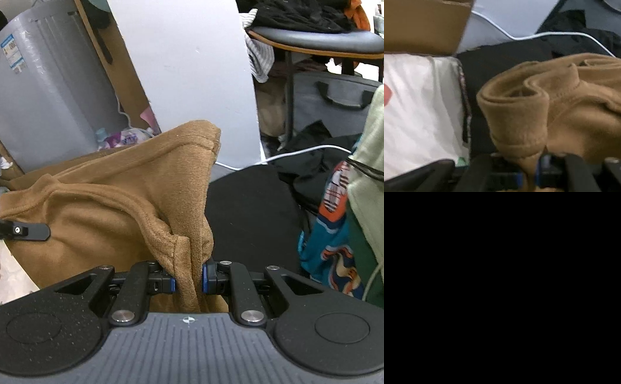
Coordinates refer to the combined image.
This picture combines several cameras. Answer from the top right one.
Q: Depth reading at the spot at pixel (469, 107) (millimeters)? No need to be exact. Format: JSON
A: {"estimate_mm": 462}
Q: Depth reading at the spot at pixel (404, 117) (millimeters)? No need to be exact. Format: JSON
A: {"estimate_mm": 466}
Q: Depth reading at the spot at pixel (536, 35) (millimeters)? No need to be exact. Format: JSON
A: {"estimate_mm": 618}
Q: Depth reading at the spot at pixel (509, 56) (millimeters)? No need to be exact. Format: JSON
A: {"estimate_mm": 544}
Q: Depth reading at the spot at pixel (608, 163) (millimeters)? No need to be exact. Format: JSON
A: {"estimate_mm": 86}
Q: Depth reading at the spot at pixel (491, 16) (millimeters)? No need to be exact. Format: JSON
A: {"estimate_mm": 523}
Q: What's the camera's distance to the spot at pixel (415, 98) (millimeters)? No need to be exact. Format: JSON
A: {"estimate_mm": 485}
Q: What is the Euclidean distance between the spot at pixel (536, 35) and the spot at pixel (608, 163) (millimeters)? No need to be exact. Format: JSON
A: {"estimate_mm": 568}
